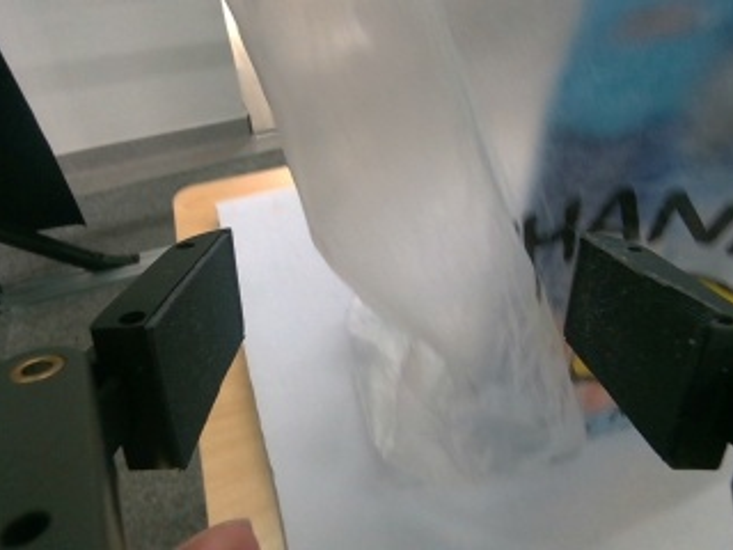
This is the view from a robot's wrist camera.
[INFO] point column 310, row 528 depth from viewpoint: 10.9 inches.
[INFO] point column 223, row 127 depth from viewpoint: 69.1 inches.
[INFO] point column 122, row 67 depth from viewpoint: 59.5 inches.
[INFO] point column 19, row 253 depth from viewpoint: 54.4 inches.
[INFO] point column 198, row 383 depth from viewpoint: 3.5 inches.
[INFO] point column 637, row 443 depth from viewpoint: 11.9 inches.
